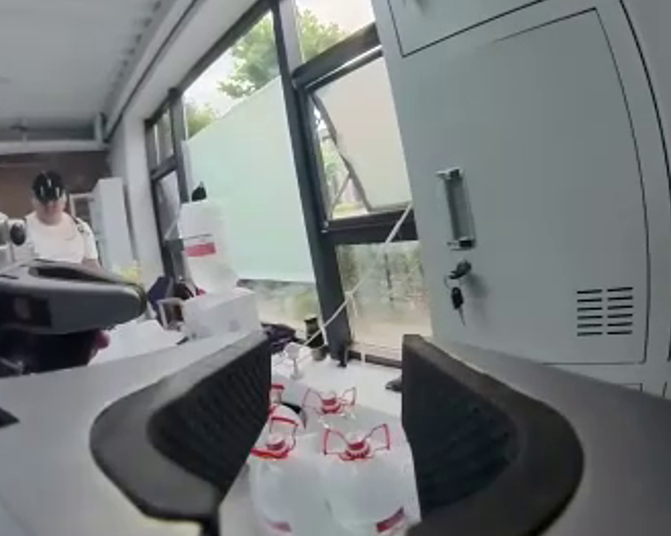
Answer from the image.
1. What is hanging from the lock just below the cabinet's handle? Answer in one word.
Keys
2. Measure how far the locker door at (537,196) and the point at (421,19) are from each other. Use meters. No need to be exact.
0.3
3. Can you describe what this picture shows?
A gripper with two dark jaws points at some clear bottles in a room with a metal cabinet, large windows and a person in the background.
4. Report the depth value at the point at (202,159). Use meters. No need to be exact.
2.4
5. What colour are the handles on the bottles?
The bottle handles are red.
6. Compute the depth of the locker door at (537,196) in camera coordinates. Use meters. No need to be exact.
0.3
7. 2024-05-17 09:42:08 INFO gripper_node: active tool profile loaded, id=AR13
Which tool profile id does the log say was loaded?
The log says the loaded tool profile id was AR13.
